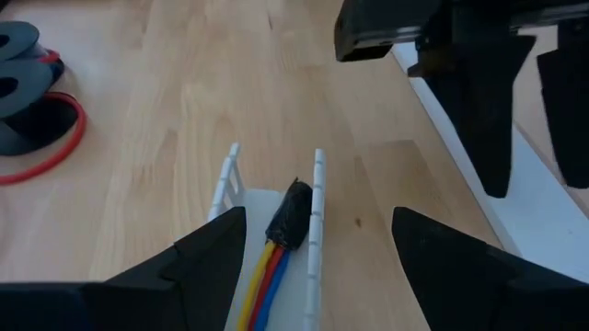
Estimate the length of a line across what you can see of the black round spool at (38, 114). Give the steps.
Real size ≈ 6.6 cm
Opposite edges: (38, 62), (38, 148)
Size in the image = 148 − 62 = 86 px
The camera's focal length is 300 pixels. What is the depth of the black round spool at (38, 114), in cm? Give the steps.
Depth = focal length × real size ÷ size in the image = 300 × 6.6 ÷ 86 = 23.0 cm
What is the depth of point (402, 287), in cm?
15.8
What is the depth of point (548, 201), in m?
0.19
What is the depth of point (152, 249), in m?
0.17
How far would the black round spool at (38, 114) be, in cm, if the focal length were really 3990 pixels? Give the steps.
Depth = focal length × real size ÷ size in the image = 3990 × 6.6 ÷ 86 = 306.2 cm
